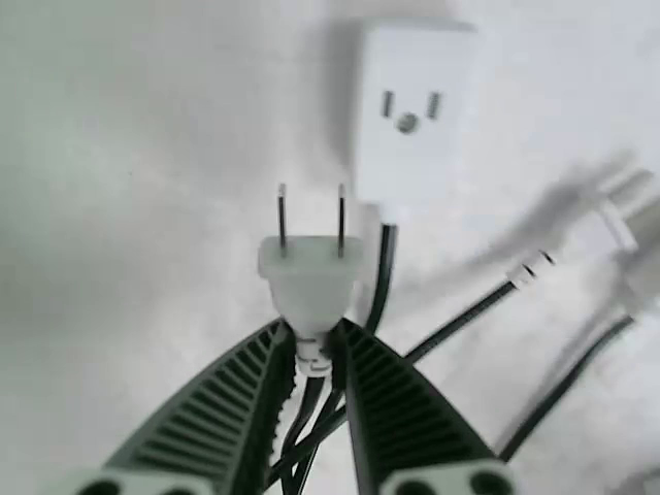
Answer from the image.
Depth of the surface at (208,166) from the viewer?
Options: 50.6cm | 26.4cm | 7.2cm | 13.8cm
13.8cm
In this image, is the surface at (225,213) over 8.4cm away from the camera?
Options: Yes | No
Yes
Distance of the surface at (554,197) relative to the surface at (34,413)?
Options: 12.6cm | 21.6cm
21.6cm
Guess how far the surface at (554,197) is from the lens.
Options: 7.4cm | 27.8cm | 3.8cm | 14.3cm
14.3cm
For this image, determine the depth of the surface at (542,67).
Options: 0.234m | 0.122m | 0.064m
0.122m
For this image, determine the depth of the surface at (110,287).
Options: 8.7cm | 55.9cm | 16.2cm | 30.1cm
16.2cm
